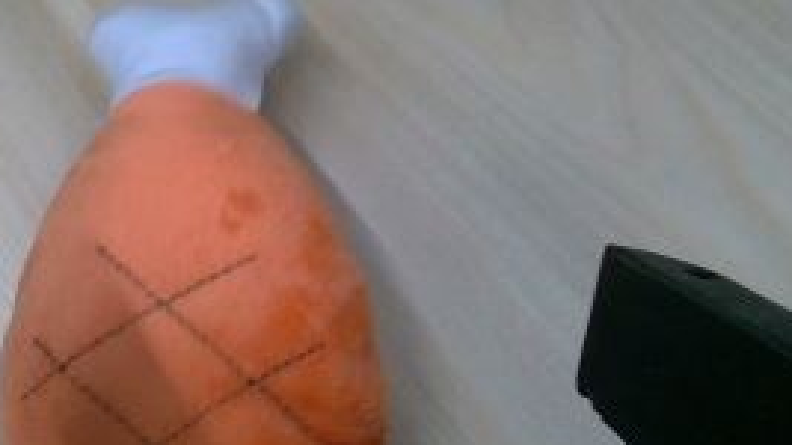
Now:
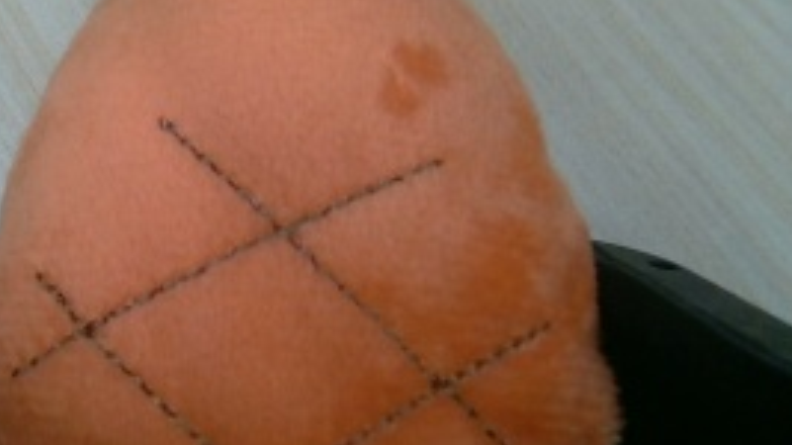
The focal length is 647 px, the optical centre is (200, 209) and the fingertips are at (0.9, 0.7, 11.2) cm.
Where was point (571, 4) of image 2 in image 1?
[394, 131]
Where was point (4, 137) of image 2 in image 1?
[18, 256]
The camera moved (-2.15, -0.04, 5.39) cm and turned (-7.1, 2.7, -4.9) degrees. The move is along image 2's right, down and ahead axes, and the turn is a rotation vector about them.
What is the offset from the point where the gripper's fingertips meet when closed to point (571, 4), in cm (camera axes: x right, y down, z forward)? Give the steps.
Match in image 1: (394, 131)
Lens distortion: small
With the camera's turn undone = (394, 131) rotated by (7.1, -2.7, 4.9) degrees = (374, 66)
Disparity in x = 374 - 571 = -197 px
Pixels from centre = 374 - 200 = 174 px
Depth = (focal length · move right - pixels from centre · move ahead) / disparity = (647 · (-2.15) - 174 · 5.39) / (-197) = (-1391.05 - 937.86) / (-197) = -2328.91 / (-197) = 11.8 cm
Right of the camera = (x - centre x) · depth / focal length = (571 - 200) · 11.8 / 647 = 6.8 cm
Down from the camera = (y - centre y) · depth / focal length = (4 - 209) · 11.8 / 647 = -3.7 cm
From the fingertips = (right, down, depth) - fingertips = (6.8, -3.7, 11.8) - (0.9, 0.7, 11.2) = (5.9, -4.4, 0.6) cm
Between the fingers? no
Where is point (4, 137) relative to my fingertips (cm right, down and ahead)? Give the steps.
Match in image 1: (18, 256)
Lens distortion: small
With the camera's turn undone = (18, 256) rotated by (7.1, -2.7, 4.9) degrees = (-15, 159)
Disparity in y = 159 - 137 = 22 px
Pixels from centre = 159 - 209 = -50 px
Depth = (focal length · move down - pixels from centre · move ahead) / disparity = (647 · (-0.04) - (-50) · 5.39) / 22 = (-25.88 - (-269.5)) / 22 = 243.62 / 22 = 11.1 cm
Right of the camera = (x - centre x) · depth / focal length = (4 - 200) · 11.1 / 647 = -3.4 cm
Down from the camera = (y - centre y) · depth / focal length = (137 - 209) · 11.1 / 647 = -1.2 cm
From the fingertips = (right, down, depth) - fingertips = (-3.4, -1.2, 11.1) - (0.9, 0.7, 11.2) = (-4.3, -1.9, -0.1) cm
Between the fingers? no
